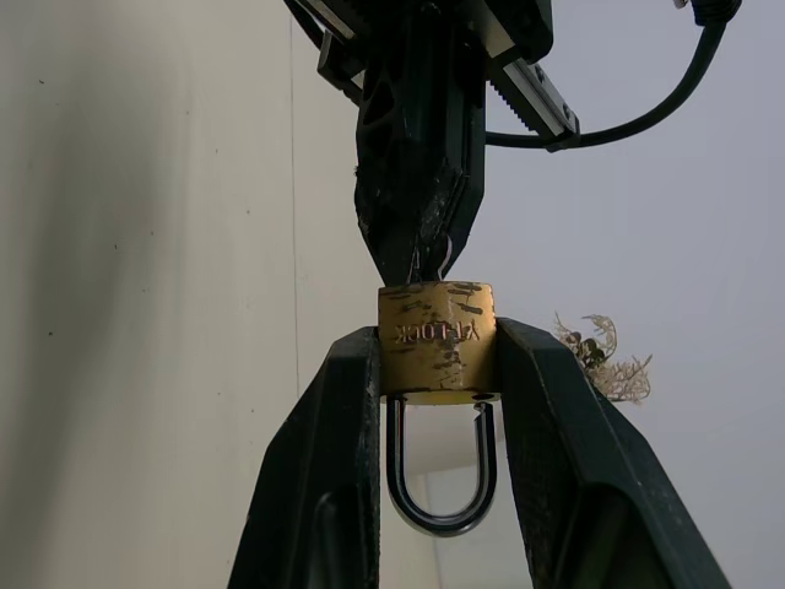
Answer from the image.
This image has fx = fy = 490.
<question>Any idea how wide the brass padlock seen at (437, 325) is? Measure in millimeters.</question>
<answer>Looks like 22mm.</answer>
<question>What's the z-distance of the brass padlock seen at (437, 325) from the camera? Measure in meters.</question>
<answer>Approximately 0.094m.</answer>
